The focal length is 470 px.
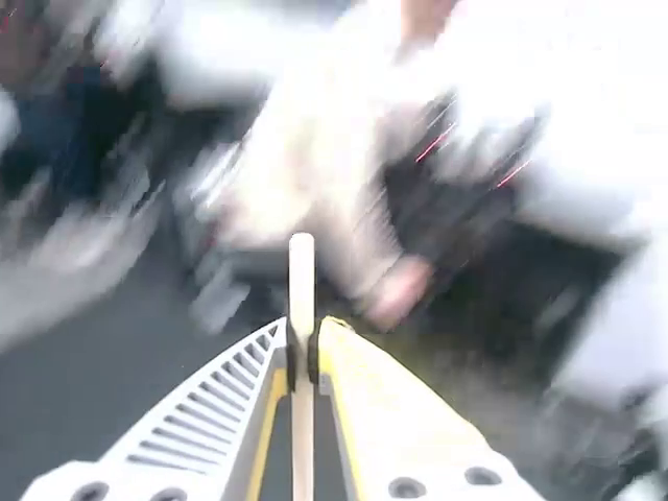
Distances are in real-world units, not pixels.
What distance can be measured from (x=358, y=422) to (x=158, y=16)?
1475 mm

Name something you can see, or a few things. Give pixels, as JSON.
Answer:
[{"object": "single wooden chopstick", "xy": [301, 283]}]

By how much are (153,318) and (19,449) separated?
224mm

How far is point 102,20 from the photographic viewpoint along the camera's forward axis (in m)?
1.284

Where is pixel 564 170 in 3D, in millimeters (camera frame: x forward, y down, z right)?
(1401, -236, 683)

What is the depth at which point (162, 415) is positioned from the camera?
8.8 centimetres

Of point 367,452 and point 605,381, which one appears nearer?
point 367,452

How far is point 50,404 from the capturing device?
1.568 ft

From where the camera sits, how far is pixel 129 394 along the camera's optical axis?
1.673ft

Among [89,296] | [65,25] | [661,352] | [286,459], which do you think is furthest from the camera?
[661,352]

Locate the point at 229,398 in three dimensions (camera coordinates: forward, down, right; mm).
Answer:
(95, 30, -21)

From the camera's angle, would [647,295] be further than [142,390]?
Yes

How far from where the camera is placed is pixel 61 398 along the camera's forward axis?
0.487m

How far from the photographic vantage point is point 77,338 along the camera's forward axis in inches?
22.34

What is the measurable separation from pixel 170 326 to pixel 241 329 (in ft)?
0.302

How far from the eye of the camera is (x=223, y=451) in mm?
81

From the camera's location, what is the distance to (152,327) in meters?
0.612

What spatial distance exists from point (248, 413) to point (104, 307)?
0.610m
